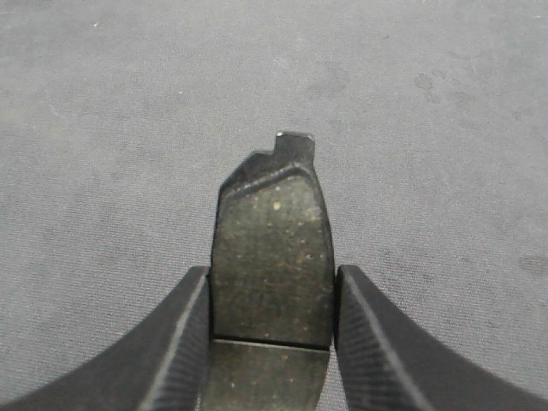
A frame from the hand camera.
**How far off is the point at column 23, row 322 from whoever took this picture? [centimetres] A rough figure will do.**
36

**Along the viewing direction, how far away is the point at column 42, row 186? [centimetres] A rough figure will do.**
43

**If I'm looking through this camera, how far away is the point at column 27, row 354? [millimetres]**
345

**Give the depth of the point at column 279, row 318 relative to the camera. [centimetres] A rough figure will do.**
11

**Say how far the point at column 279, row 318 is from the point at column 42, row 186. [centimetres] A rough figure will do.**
40

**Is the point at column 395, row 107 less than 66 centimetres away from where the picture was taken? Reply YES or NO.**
YES.

